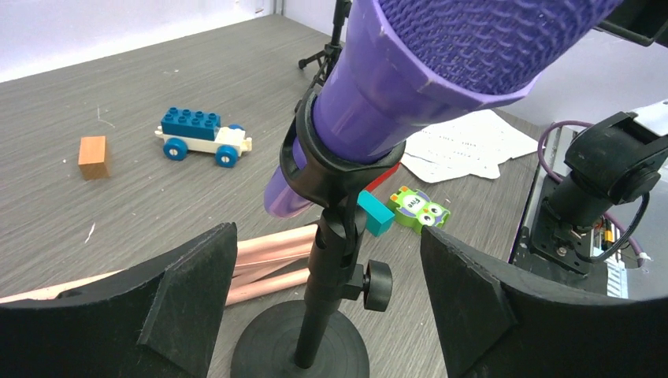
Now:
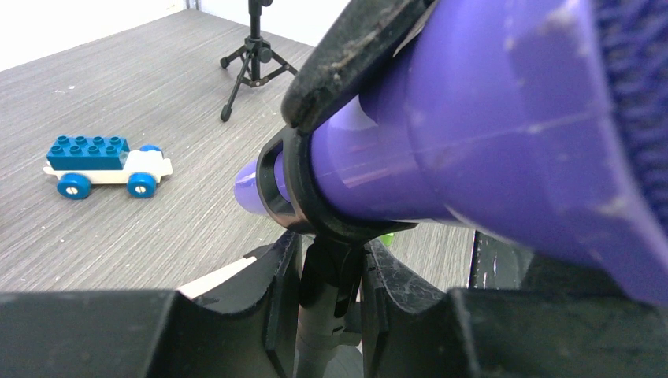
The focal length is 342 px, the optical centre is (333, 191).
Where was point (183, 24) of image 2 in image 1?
[269, 27]
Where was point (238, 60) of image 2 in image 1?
[315, 63]
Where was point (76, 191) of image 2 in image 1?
[176, 153]
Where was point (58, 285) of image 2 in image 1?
[158, 222]
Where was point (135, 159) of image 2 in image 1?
[224, 134]
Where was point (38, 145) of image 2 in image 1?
[149, 113]
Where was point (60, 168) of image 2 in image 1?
[168, 132]
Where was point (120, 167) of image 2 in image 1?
[213, 138]
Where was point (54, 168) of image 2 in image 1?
[164, 131]
